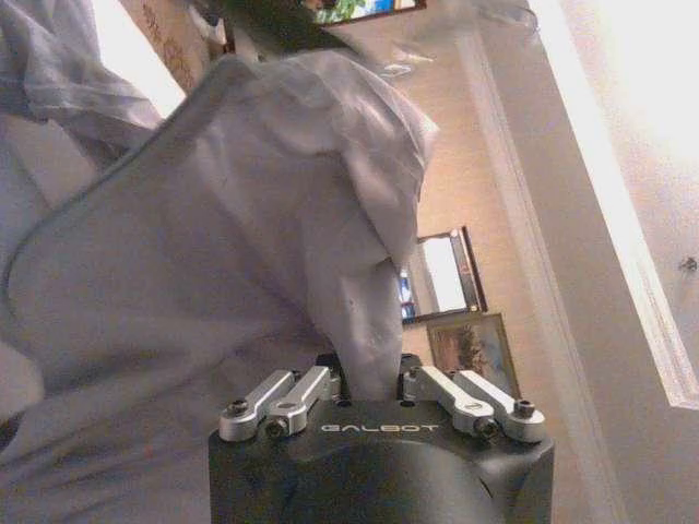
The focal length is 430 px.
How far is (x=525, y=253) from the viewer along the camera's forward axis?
3691 millimetres

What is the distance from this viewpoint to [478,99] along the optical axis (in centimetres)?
406.1

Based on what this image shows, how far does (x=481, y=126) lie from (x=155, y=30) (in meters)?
2.825

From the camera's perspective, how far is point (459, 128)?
13.141 ft

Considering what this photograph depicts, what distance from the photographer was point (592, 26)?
8.702 ft

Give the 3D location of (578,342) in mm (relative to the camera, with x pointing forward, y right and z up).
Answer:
(3402, 1875, -619)

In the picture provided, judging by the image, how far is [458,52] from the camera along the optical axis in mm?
4203

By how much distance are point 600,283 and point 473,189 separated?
1367mm

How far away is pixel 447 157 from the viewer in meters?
3.946

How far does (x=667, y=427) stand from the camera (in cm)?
252.7

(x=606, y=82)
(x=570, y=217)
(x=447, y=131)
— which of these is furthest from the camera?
(x=447, y=131)

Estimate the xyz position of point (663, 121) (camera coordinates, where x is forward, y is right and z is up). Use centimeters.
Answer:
(224.1, 169.1, 76.2)

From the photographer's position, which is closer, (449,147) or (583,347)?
(583,347)

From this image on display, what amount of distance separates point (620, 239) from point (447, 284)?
1.342 metres

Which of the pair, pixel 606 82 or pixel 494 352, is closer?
pixel 606 82

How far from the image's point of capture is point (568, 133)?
2961mm

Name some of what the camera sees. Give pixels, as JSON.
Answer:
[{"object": "grey shirt", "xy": [252, 218]}, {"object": "mirror", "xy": [437, 274]}]

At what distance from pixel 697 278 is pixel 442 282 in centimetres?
174.1
